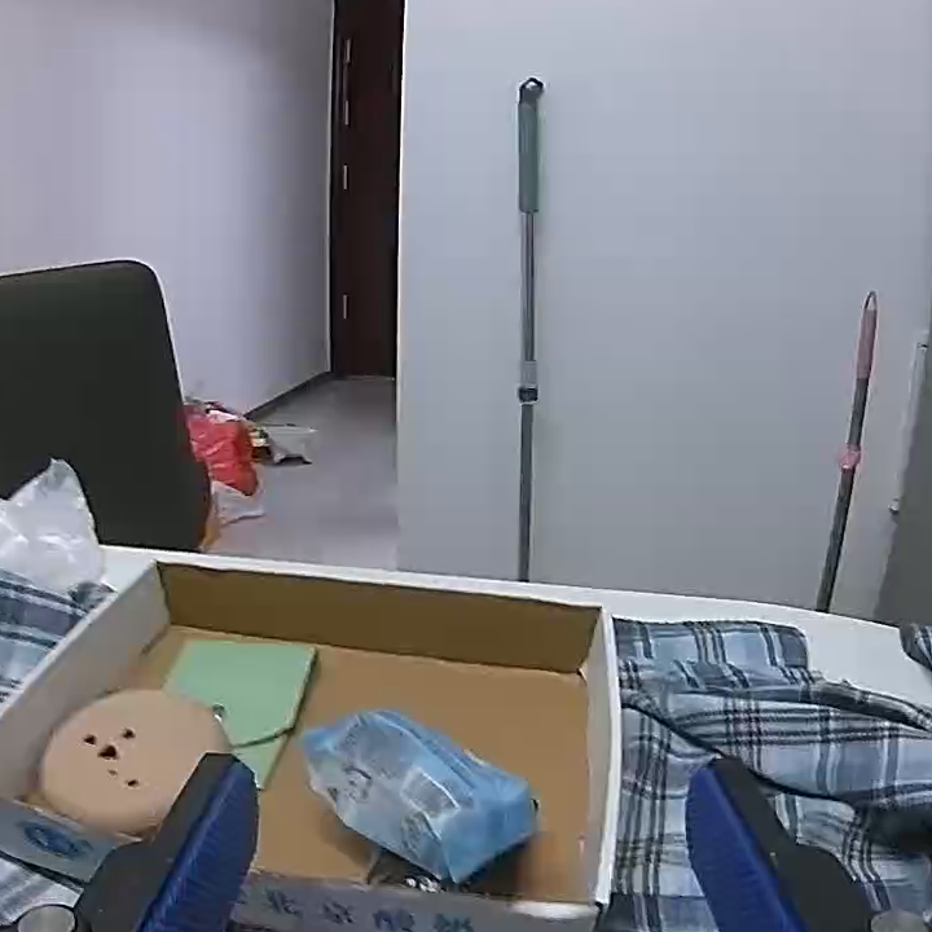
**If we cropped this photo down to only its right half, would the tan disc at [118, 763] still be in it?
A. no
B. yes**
A.

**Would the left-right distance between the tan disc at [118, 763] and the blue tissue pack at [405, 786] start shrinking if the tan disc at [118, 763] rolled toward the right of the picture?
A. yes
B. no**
A.

